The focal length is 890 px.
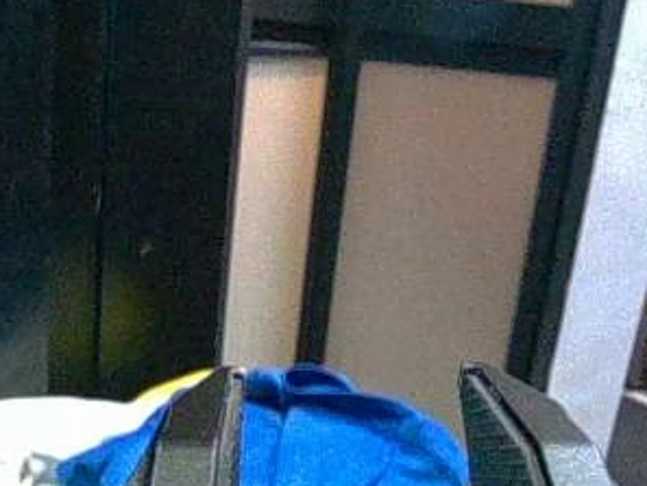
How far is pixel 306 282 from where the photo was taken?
115.0 centimetres

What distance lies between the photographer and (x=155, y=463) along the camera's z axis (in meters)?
0.09

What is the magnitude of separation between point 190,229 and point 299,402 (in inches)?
7.98

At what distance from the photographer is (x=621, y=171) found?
49.81 inches

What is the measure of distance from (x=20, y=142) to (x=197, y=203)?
13.7cm

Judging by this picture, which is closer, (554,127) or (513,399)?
(513,399)

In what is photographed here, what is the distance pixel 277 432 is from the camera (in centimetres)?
41.1

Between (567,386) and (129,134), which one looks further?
(567,386)

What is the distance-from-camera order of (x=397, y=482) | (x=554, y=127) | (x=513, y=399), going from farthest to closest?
(x=554, y=127) → (x=397, y=482) → (x=513, y=399)

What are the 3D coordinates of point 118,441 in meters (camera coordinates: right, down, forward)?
(-0.098, 0.095, 0.411)

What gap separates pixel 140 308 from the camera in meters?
0.59

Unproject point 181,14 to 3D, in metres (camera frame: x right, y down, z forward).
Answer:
(-0.089, -0.142, 0.550)

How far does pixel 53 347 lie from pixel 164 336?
83 millimetres

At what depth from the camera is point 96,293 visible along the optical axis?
562 mm

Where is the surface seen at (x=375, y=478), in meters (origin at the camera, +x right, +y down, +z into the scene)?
(0.023, 0.104, 0.387)

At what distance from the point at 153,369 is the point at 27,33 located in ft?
0.80

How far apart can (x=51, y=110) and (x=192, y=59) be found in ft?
0.34

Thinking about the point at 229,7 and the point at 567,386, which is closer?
the point at 229,7

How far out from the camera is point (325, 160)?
112.5cm

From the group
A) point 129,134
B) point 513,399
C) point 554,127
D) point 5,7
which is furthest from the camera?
point 554,127

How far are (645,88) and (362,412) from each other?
0.97m

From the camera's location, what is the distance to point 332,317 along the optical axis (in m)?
1.18

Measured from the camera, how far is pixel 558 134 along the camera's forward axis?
1.20m
